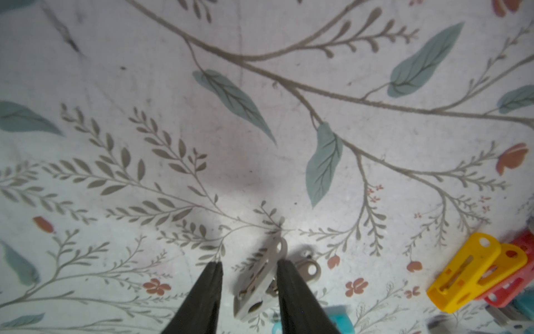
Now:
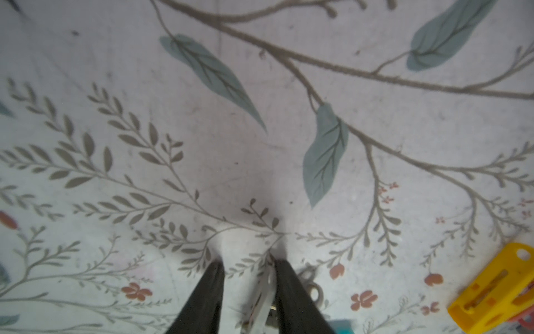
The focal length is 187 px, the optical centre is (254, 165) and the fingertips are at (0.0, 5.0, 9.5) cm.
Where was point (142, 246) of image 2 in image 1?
[165, 245]
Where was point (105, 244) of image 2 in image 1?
[132, 244]
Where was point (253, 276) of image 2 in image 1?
[261, 269]
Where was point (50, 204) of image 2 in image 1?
[86, 209]
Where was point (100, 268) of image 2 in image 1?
[125, 266]
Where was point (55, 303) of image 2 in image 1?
[80, 300]
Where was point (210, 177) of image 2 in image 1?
[228, 183]
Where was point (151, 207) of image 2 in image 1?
[176, 210]
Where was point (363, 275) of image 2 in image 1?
[355, 265]
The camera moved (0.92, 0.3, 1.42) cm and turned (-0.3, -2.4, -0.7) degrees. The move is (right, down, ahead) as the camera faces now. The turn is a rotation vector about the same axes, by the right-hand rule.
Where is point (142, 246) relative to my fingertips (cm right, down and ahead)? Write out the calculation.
Same point in image 1: (165, 245)
Lens distortion: small
With the camera's turn undone = (165, 245) rotated by (0.3, 2.4, 0.7) degrees = (174, 241)
Parallax in x = 174 − 142 = 32 px
Pixels from centre = 174 − 254 = -80 px
Depth = (focal length × move right − pixels from centre × move ahead) / parallax = (187 × 0.92 − (-80) × 1.42) / 32 = (172.04 − (-113.6)) / 32 = 285.64 / 32 = 8.9 cm
Right of the camera ≈ -5.3 cm
Down from the camera ≈ 3.6 cm
From the fingertips = (right, down, depth) − fingertips = (-5.3, 3.6, 8.9) − (0.0, 5.0, 9.5) = (-5.3, -1.4, -0.6) cm
Is that point where the fingertips would close? no
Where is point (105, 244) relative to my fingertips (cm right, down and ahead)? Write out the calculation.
Same point in image 1: (132, 244)
Lens distortion: small
With the camera's turn undone = (132, 244) rotated by (0.3, 2.4, 0.7) degrees = (142, 239)
Parallax in x = 142 − 105 = 37 px
Pixels from centre = 142 − 254 = -112 px
Depth = (focal length × move right − pixels from centre × move ahead) / parallax = (187 × 0.92 − (-112) × 1.42) / 37 = (172.04 − (-159.04)) / 37 = 331.08 / 37 = 8.9 cm
Right of the camera ≈ -7.1 cm
Down from the camera ≈ 3.6 cm
From the fingertips = (right, down, depth) − fingertips = (-7.1, 3.6, 8.9) − (0.0, 5.0, 9.5) = (-7.1, -1.4, -0.6) cm
Is that point where the fingertips would close? no
